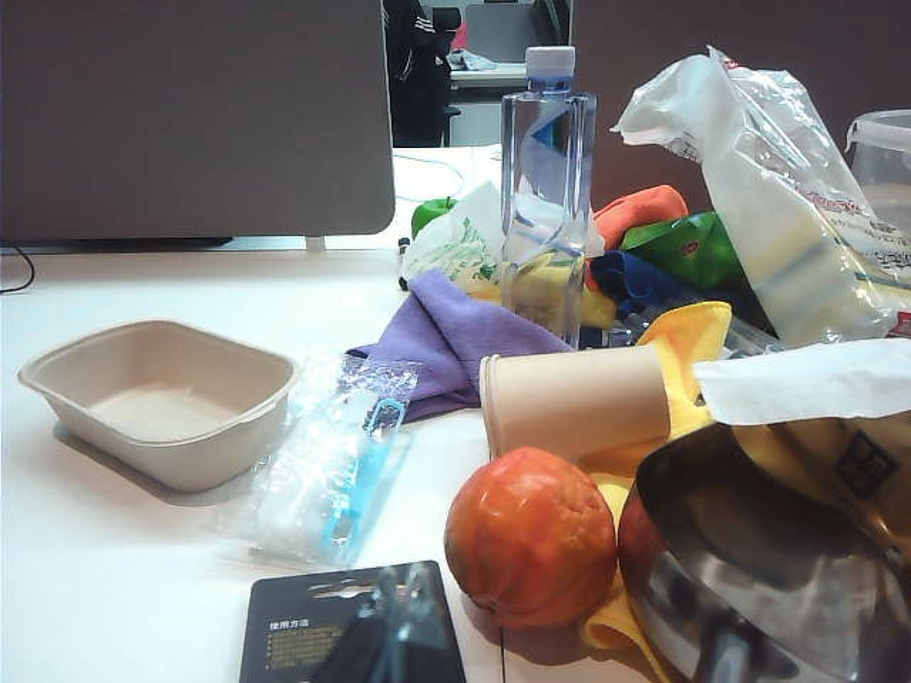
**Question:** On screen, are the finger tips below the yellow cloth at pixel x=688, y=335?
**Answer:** Yes.

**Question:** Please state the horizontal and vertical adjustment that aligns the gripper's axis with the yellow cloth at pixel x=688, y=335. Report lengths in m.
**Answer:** Right: 0.151 meters; down: 0.122 meters.

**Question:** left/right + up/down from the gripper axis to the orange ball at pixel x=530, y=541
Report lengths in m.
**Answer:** Right: 0.033 meters; down: 0.112 meters.

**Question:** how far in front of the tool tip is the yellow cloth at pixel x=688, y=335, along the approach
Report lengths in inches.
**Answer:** 12.3 inches.

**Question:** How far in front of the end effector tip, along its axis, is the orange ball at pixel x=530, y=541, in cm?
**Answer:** 12.0 centimeters.

